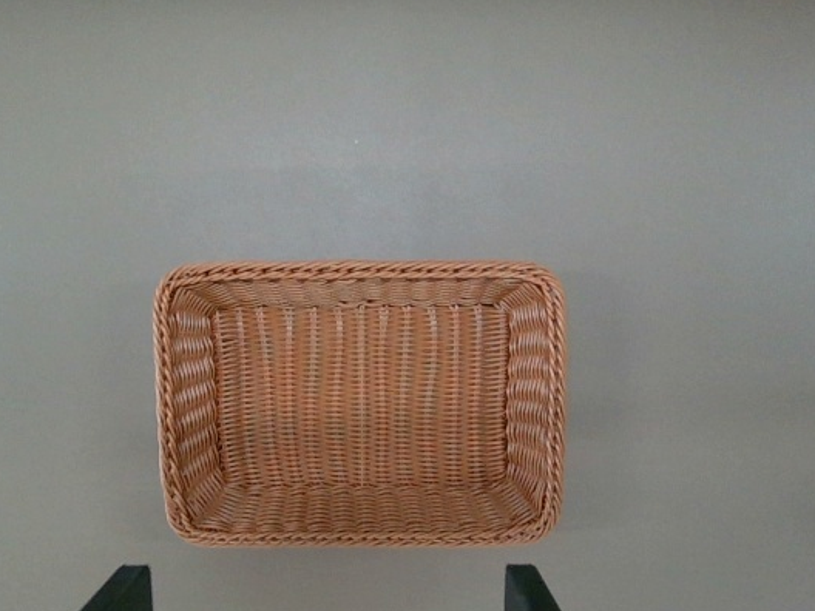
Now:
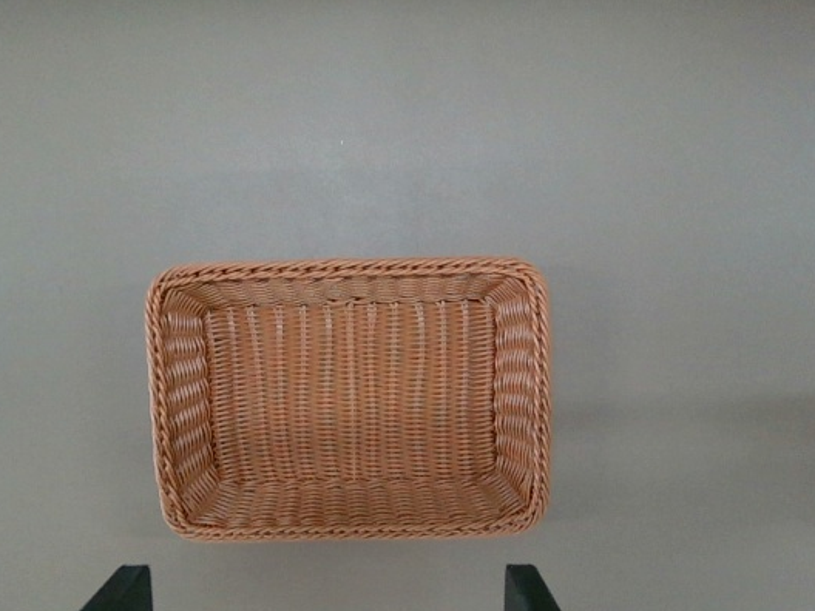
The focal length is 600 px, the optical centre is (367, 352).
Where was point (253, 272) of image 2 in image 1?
[265, 272]
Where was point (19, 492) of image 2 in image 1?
[21, 492]
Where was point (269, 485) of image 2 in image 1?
[275, 489]
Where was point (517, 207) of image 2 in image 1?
[534, 210]
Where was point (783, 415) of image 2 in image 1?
[801, 428]
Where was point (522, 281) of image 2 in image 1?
[539, 287]
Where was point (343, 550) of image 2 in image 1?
[349, 556]
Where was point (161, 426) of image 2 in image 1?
[167, 428]
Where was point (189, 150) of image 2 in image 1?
[200, 146]
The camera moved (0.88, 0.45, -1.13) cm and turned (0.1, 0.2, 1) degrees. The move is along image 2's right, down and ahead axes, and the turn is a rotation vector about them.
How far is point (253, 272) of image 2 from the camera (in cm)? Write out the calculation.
Same point in image 1: (265, 272)
Lens distortion: small
Without the rotation = (265, 272) rotated by (-0.1, -0.2, -1) degrees = (261, 275)
Disparity in x = 261 − 253 = 8 px, too small to triangulate
Depth by eye ≈ 50.6 cm
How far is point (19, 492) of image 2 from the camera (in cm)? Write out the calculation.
Same point in image 1: (21, 492)
Lens distortion: small
Without the rotation = (21, 492) rotated by (-0.1, -0.2, -1) degrees = (21, 499)
Disparity in y = 499 − 492 = 7 px, too small to triangulate
Depth by eye ≈ 59.1 cm
